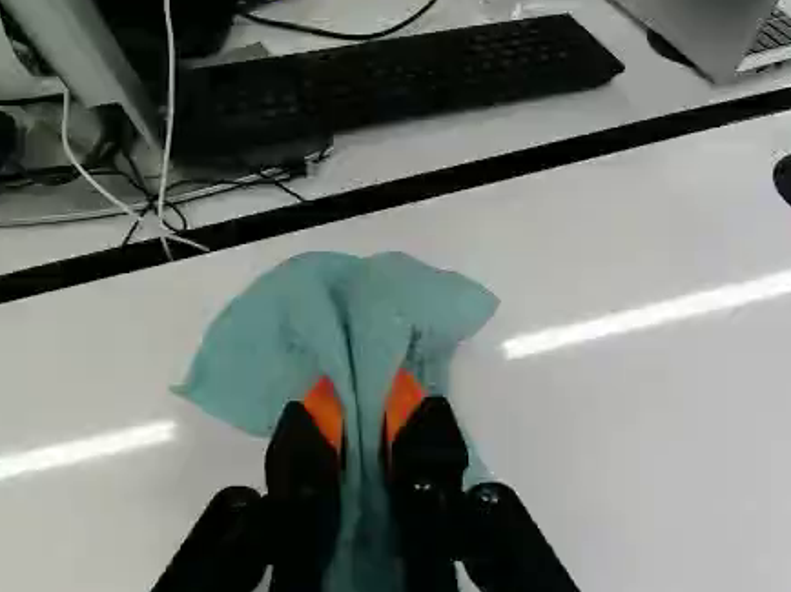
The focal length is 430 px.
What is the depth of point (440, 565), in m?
0.104
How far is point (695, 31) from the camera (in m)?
0.419
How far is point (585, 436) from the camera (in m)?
0.284
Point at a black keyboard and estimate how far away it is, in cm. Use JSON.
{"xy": [288, 99], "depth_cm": 40.9}
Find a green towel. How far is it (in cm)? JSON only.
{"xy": [345, 317], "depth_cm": 17.1}
